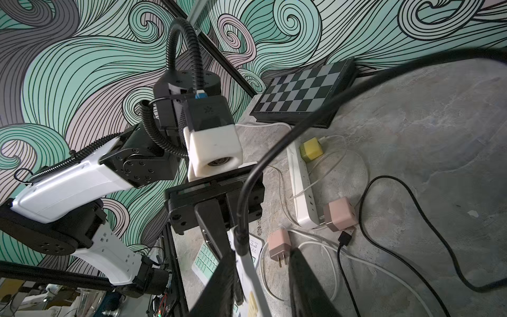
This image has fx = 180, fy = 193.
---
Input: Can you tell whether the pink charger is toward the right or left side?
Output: Right
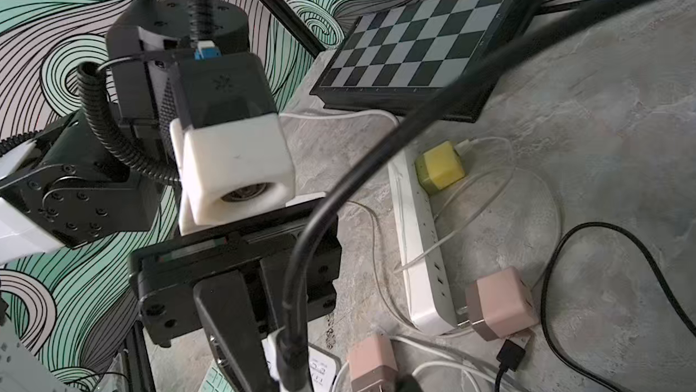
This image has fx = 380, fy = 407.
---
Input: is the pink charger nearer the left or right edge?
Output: Right
